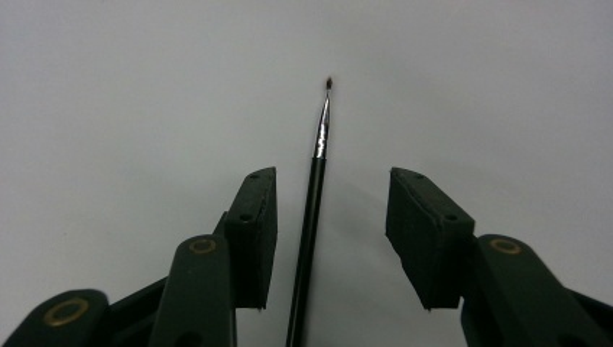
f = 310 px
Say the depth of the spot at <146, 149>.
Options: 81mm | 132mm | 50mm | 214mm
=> 132mm
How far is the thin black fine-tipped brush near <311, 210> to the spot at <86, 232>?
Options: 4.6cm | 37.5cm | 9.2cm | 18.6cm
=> 9.2cm
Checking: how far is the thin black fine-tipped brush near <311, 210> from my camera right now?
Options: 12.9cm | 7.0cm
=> 12.9cm
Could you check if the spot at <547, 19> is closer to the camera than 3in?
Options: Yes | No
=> No
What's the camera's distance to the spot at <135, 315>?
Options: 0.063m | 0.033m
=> 0.063m
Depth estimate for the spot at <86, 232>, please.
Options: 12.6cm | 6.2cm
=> 12.6cm
